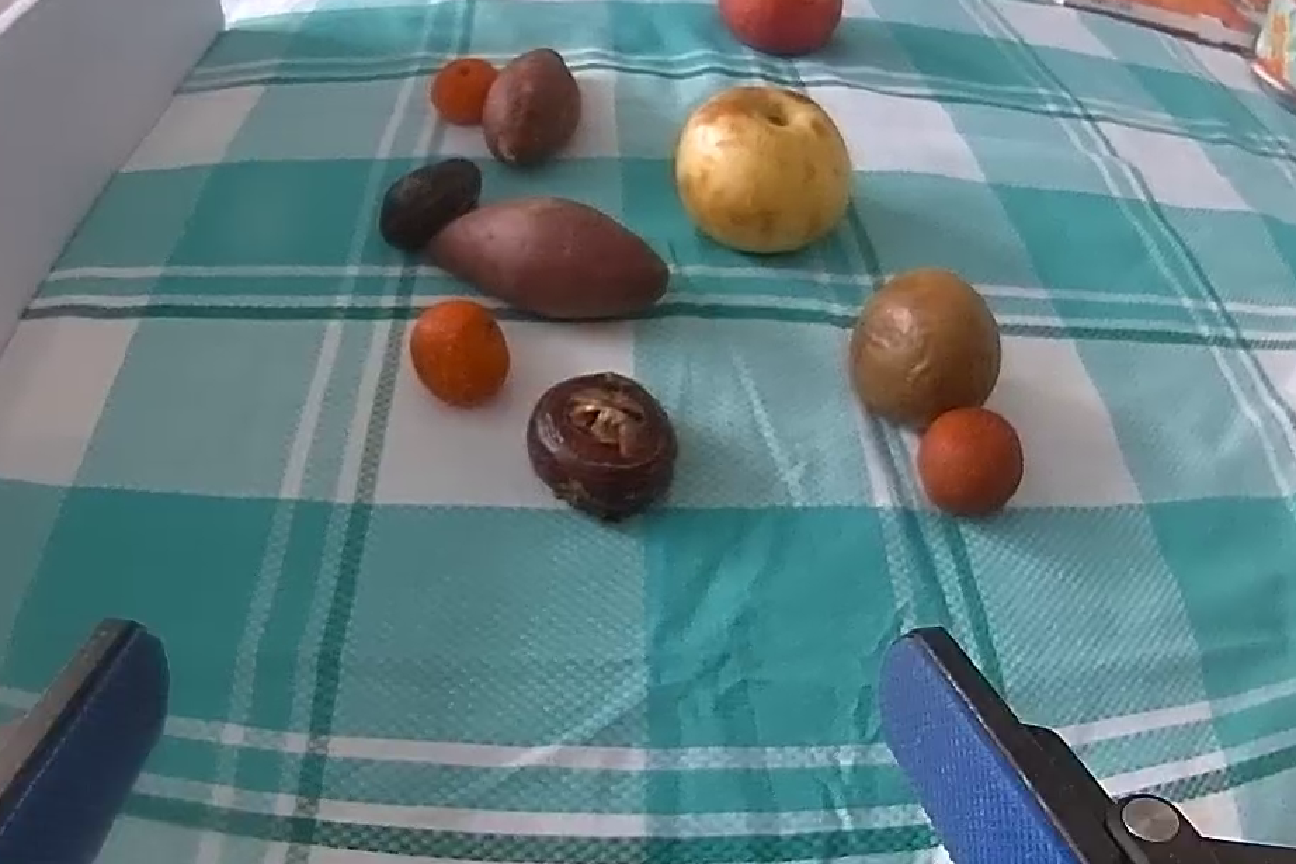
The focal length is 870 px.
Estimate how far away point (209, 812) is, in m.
0.183
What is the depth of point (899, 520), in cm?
23.1
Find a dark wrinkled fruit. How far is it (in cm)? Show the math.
Location: (603, 446)
Edge pixels: (548, 389), (657, 498)
Apparent size = sqrt((657 - 548)^2 + (498 - 389)^2) = 154 px
Physical size ≈ 4.3 cm
Distance from the camera = focal length * physical size / apparent size = 870 * 4.3 / 154 = 24.3 cm
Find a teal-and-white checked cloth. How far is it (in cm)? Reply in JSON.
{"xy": [525, 819], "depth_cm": 18.1}
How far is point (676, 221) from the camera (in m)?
0.328
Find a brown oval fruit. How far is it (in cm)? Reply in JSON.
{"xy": [923, 350], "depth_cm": 23.3}
